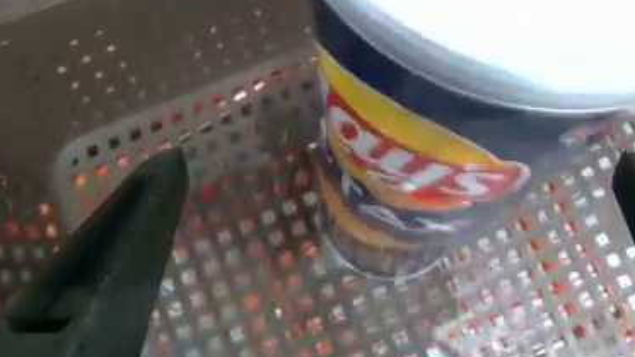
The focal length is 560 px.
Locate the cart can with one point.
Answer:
(419,183)

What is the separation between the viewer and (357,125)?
0.10 m

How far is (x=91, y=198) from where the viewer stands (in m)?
0.26

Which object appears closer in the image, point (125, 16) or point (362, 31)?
point (362, 31)

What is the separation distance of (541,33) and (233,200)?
21.5cm

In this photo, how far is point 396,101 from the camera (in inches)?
3.02

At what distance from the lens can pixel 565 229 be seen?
0.26m

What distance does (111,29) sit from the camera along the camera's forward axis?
0.700 ft

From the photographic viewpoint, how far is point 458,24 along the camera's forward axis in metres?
0.06

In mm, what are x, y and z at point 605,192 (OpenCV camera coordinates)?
(141, 7, 261)

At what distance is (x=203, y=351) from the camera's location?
25.0 centimetres

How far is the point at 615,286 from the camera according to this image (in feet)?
0.82

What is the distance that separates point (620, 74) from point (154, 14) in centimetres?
18.8

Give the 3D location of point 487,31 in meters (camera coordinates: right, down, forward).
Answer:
(0.019, -0.016, 0.060)

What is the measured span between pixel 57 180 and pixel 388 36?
9.25 inches

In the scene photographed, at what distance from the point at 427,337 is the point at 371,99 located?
0.631 feet

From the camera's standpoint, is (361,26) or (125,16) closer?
(361,26)

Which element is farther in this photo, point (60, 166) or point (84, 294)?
point (60, 166)
